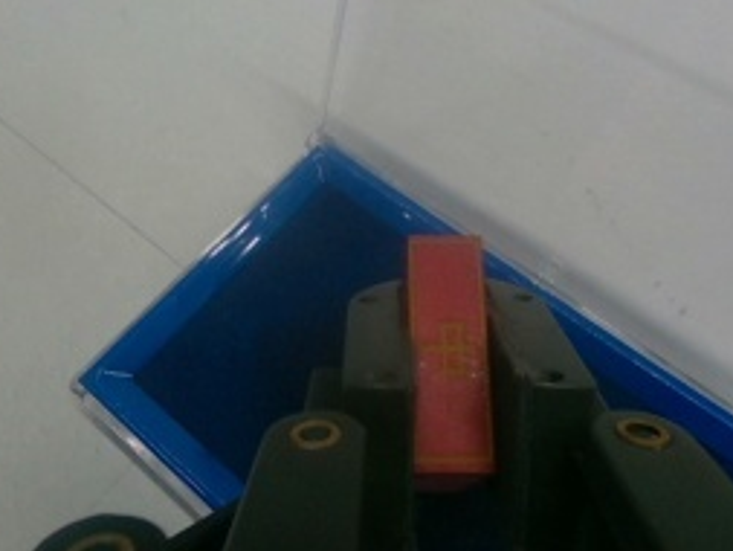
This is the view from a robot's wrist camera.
In camera coordinates, the blue-lined box seen at (239, 343) has a depth of 0.14 m.
As the crow flies, the thin red block seen at (453, 358) to the blue-lined box seen at (239, 343) is 0.07 m.
Measured from the camera, the thin red block seen at (453, 358) is 0.09 m away.
